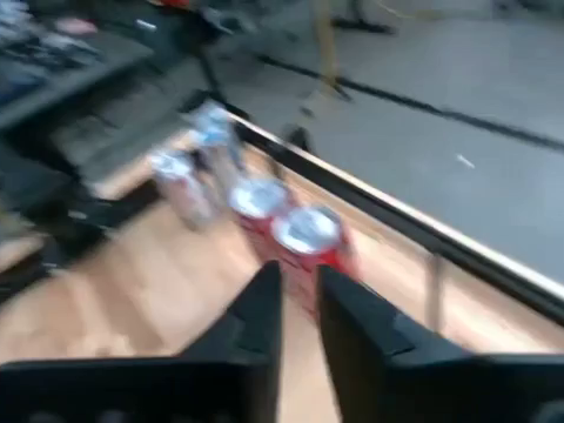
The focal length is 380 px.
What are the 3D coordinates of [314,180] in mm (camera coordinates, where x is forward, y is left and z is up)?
(630, -53, 51)

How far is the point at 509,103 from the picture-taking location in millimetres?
2013

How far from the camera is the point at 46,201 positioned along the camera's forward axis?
57.8 cm

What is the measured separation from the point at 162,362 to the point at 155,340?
505 mm

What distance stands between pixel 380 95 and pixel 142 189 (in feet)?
6.640

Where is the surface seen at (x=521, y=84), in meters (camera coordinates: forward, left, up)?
(2.105, -1.312, 0.700)

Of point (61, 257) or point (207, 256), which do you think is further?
point (61, 257)

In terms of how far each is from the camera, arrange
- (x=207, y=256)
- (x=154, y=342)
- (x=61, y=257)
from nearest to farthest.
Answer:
(x=154, y=342)
(x=207, y=256)
(x=61, y=257)

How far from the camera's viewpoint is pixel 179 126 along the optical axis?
2.779 metres

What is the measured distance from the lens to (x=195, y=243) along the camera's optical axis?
1.976ft

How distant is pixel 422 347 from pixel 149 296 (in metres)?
0.540

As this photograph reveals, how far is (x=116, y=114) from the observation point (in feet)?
10.697

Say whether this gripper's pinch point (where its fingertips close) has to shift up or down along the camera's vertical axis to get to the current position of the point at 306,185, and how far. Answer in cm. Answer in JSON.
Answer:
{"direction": "up", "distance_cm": 6.2}

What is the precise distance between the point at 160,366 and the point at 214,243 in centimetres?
56.4

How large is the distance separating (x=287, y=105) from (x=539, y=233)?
5.662ft

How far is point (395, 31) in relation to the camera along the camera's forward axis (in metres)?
3.021

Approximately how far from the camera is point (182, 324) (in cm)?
49.5

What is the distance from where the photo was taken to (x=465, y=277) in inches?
17.21

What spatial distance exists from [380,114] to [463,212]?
898mm

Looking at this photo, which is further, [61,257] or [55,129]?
[55,129]

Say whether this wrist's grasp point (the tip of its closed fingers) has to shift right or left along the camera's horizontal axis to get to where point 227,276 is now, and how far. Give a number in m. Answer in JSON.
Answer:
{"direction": "left", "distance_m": 0.085}

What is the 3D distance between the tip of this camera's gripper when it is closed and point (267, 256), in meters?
0.279

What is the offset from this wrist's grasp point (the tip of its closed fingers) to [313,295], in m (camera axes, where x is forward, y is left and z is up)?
(0.228, -0.020, -0.056)

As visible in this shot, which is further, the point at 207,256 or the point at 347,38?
the point at 347,38

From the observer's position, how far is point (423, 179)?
1796 mm

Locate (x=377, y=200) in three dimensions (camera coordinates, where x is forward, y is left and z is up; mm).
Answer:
(545, -136, 16)

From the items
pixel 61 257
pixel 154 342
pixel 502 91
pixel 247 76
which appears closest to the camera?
pixel 154 342
